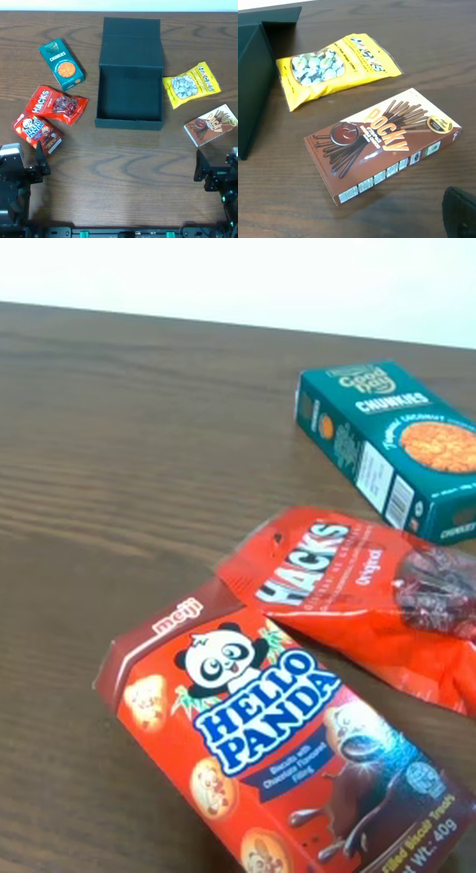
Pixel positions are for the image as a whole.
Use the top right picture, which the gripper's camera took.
Could you estimate how far the Pocky box @ (384,140) is from the camera (cm)? Answer: 22.8 cm
Is the Pocky box @ (384,140) on the gripper's right or left side? Answer: right
